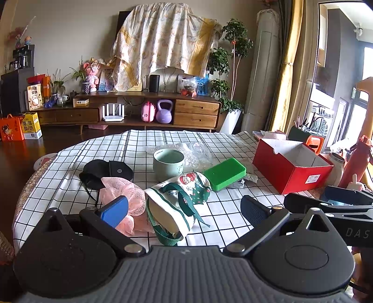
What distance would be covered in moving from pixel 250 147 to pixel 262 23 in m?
1.771

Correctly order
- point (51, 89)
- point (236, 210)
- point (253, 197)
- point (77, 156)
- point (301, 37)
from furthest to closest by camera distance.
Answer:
point (51, 89), point (301, 37), point (77, 156), point (253, 197), point (236, 210)

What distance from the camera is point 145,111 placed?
1.797 meters

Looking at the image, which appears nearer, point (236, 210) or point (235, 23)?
point (236, 210)

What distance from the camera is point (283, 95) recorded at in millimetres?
1630

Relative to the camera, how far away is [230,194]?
0.470 meters

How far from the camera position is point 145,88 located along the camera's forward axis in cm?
194.7

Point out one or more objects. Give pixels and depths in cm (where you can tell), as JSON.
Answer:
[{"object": "black cap", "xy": [105, 172], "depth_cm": 45.2}, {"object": "green sponge", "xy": [224, 173], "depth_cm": 46.4}, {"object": "pink mesh bath puff", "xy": [121, 190]}, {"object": "mint mug", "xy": [168, 163]}]

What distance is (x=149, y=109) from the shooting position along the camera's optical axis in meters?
1.802

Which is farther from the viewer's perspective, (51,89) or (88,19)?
(51,89)

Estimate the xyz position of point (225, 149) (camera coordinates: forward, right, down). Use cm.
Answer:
(72.5, 16.9, -2.1)

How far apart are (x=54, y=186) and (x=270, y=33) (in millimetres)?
2247

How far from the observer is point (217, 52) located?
1.651 meters

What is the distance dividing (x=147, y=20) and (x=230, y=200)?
198.7 centimetres

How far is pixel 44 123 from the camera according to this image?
1.579 m

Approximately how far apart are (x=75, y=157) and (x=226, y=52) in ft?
6.116

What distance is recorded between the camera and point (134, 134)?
0.758 metres

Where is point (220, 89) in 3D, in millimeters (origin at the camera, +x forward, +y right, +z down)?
(1913, 418, -762)
